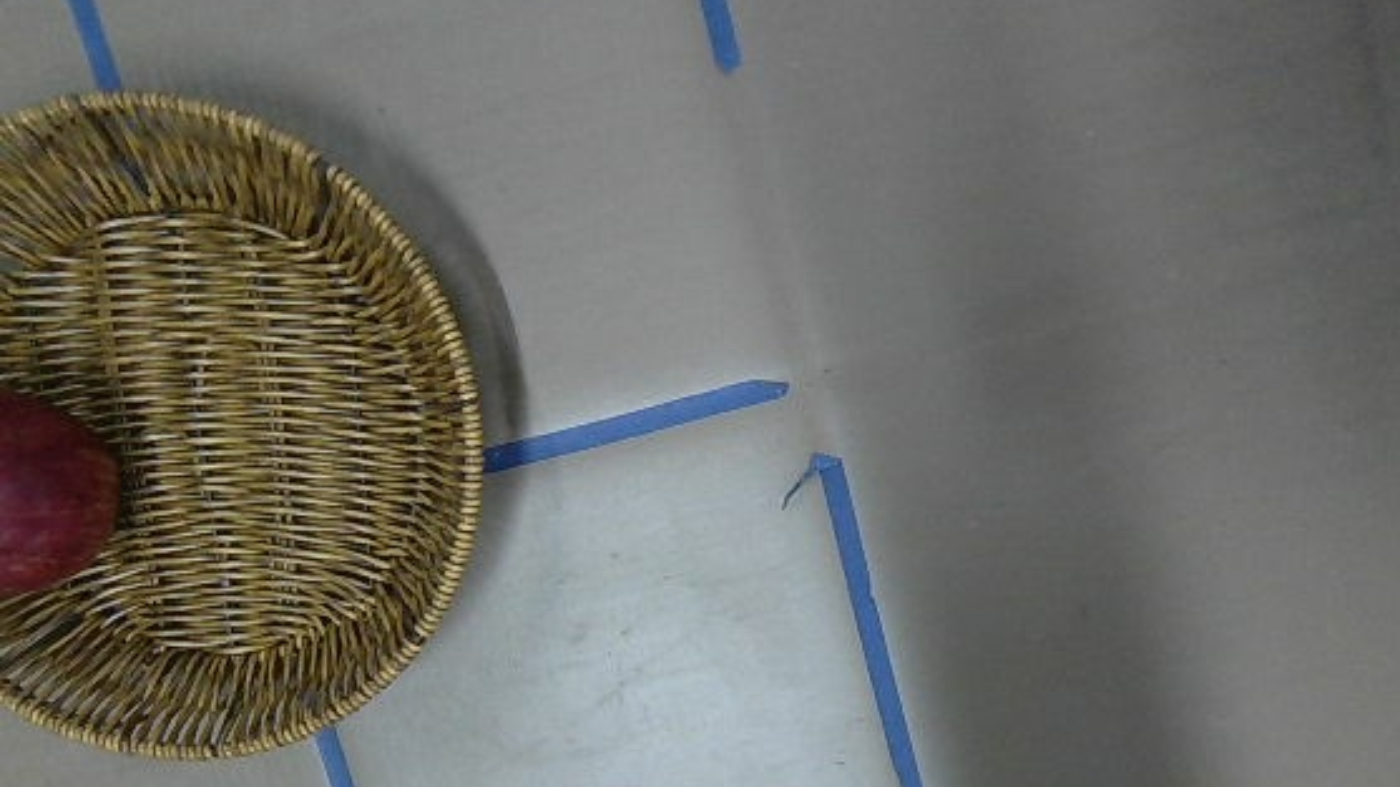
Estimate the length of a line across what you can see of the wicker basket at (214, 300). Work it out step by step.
Physical size: about 24.0 cm
Edges: (241, 116), (241, 753)
Apparent size = 753 - 116 = 637 px
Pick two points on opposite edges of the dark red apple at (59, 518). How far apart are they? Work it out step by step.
Physical size: about 6.5 cm
Edges: (59, 411), (59, 582)
Apparent size = 582 - 411 = 171 px
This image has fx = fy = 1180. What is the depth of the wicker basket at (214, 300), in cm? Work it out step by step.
Distance from the camera = focal length * physical size / apparent size = 1180 * 24.0 / 637 = 44.5 cm
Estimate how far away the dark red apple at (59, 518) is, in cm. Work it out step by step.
Distance from the camera = focal length * physical size / apparent size = 1180 * 6.5 / 171 = 44.9 cm
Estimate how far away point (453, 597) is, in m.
0.49
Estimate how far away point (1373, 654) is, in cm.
47.9
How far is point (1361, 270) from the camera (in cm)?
45.1
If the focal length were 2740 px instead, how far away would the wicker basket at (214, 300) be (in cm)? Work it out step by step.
Distance from the camera = focal length * physical size / apparent size = 2740 * 24.0 / 637 = 103.2 cm
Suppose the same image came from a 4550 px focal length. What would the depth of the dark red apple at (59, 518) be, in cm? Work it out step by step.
Distance from the camera = focal length * physical size / apparent size = 4550 * 6.5 / 171 = 173.0 cm
